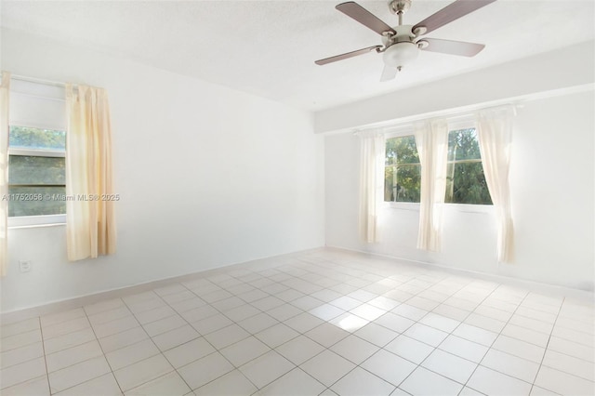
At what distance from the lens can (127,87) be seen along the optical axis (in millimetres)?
3172

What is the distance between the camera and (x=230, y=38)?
104 inches

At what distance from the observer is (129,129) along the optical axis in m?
3.19

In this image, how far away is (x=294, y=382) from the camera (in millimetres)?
1798

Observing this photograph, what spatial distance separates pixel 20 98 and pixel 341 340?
12.4ft

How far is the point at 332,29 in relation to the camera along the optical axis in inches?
97.5

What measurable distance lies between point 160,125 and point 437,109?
3758 millimetres

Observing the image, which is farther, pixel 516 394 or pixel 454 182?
pixel 454 182

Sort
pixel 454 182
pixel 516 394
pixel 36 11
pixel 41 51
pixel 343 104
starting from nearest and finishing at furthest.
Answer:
pixel 516 394, pixel 36 11, pixel 41 51, pixel 454 182, pixel 343 104

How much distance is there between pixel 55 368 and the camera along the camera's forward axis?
1944mm

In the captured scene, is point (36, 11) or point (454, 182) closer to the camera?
point (36, 11)

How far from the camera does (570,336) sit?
2309 mm

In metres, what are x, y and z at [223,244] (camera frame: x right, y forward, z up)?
(-1.12, 4.05, -0.71)

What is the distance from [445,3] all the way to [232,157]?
3.09m

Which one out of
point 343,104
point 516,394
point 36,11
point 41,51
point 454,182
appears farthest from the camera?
point 343,104

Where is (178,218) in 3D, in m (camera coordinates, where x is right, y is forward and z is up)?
(-1.59, 3.59, -0.28)

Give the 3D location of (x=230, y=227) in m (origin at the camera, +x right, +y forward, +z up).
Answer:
(-1.04, 4.11, -0.45)

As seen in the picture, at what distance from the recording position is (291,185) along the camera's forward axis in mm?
4984

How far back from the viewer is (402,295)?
10.6 ft

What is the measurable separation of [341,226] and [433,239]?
5.92 feet

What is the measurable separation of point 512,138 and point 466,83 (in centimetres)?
92

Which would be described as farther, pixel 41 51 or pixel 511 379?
pixel 41 51

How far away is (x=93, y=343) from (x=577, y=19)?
16.6 feet
